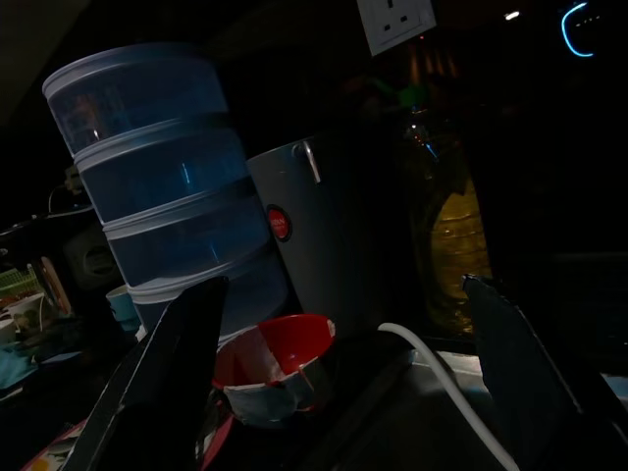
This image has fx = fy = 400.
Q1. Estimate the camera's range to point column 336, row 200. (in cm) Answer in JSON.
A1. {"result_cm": 44.9}

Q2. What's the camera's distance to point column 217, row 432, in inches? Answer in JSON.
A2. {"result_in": 14.0}

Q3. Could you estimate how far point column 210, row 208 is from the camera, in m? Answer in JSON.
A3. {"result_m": 0.539}

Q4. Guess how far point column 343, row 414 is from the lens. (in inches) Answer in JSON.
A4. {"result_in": 14.9}

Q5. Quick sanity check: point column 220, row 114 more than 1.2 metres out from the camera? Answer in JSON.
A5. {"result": false}

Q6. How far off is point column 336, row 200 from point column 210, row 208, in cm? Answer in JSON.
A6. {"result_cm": 18.9}

